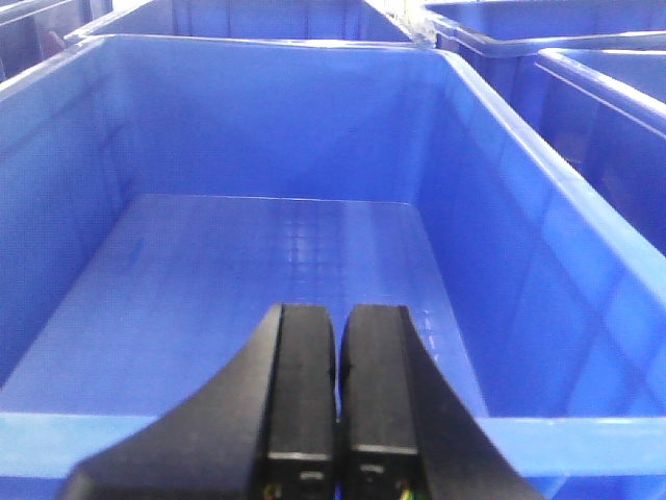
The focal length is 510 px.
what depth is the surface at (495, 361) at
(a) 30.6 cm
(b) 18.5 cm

(a)

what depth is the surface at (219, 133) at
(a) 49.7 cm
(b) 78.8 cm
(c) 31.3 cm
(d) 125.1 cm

(a)

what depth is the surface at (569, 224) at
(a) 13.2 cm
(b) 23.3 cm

(b)

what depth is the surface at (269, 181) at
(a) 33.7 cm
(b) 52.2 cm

(b)

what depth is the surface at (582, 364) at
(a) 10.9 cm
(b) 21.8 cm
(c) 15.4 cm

(b)

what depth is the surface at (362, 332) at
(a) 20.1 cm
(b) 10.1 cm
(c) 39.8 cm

(b)

